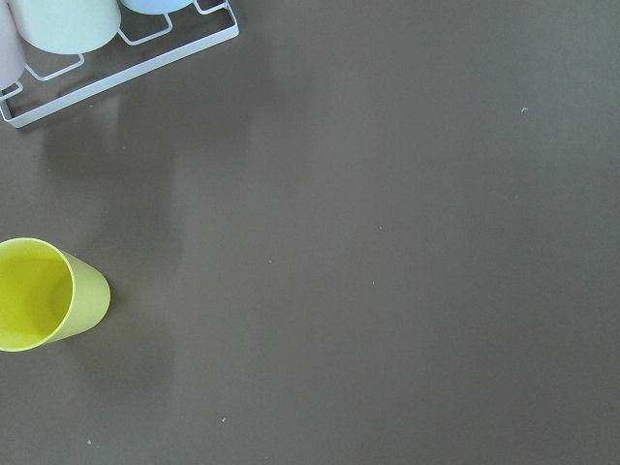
<question>Does the gap between the lens and the yellow cup near <44, 293> exceed 70 cm? (Y/N)</question>
<answer>N</answer>
<question>camera to the surface at <436, 78> distance pls</question>
<answer>about 42.3 cm</answer>
<question>What is the distance between the camera and the surface at <269, 92>?</question>
<answer>about 42.0 cm</answer>
<question>i need the depth for the surface at <595, 37></question>
<answer>about 43.3 cm</answer>
<question>At what distance from the camera does the surface at <568, 205> appear?</question>
<answer>about 40.2 cm</answer>
